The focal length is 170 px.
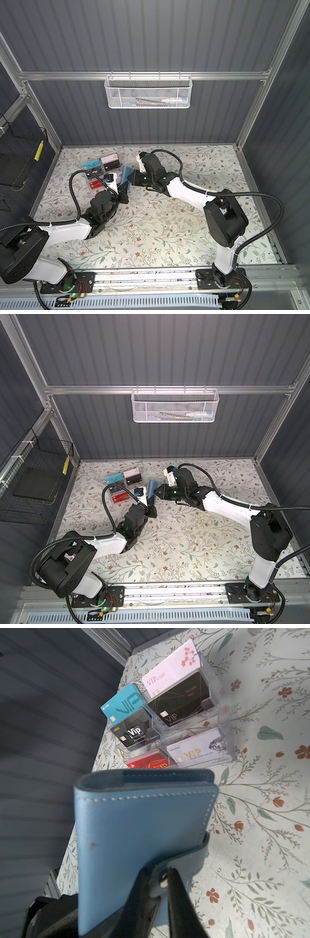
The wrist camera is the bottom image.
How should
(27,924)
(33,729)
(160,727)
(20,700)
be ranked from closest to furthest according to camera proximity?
(27,924)
(160,727)
(20,700)
(33,729)

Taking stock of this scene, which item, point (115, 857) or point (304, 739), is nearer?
point (115, 857)

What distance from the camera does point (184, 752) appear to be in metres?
0.268

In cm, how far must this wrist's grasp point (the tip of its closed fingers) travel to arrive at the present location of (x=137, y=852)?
2.1

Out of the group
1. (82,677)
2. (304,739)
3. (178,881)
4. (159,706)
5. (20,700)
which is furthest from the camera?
(82,677)

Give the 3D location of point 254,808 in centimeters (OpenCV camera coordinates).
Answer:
(12.7, 3.1, 21.9)

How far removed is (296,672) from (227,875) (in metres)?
0.260

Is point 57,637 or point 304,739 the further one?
point 57,637

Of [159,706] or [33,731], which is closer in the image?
[159,706]

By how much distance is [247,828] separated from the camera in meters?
0.220

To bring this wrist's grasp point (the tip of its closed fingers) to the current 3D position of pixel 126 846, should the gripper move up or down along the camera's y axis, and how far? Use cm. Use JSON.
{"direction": "up", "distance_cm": 2.0}

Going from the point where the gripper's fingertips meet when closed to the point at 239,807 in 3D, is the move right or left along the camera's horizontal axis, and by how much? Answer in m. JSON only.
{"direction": "right", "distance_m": 0.112}

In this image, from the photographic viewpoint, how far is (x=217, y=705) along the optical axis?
8.82 inches

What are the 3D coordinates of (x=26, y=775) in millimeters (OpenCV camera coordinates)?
(-361, -22, 498)

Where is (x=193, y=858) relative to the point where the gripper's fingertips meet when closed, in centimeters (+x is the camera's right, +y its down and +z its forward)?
(2.2, -0.6, 1.0)

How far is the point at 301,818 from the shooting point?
18.5cm

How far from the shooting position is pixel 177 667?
8.76 inches

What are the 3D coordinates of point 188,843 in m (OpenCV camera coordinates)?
(0.019, 0.032, 0.100)

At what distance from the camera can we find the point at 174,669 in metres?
0.225

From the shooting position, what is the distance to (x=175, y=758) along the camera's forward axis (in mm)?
284

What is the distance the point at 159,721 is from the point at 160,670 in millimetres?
66

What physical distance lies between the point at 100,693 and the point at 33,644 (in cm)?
19.2

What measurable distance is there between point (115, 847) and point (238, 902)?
206 mm

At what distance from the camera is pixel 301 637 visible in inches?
8.63

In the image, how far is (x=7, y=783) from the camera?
476 millimetres

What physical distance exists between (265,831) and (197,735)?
0.142 meters

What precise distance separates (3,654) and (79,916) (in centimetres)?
57.1
